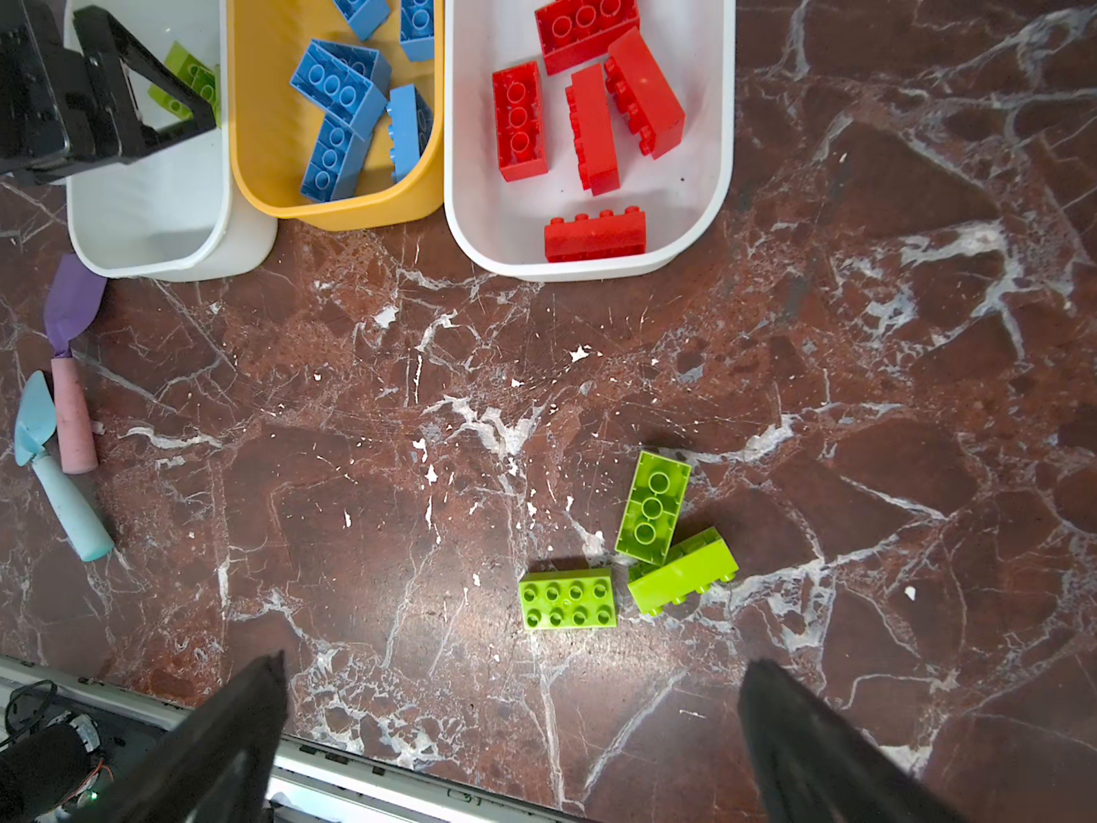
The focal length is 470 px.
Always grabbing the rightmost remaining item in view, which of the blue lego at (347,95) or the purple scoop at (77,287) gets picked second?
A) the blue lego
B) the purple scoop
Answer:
B) the purple scoop
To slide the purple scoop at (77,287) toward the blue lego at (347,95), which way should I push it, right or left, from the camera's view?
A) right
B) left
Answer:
A) right
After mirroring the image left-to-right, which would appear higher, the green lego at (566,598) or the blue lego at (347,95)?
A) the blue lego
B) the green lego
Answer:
A) the blue lego
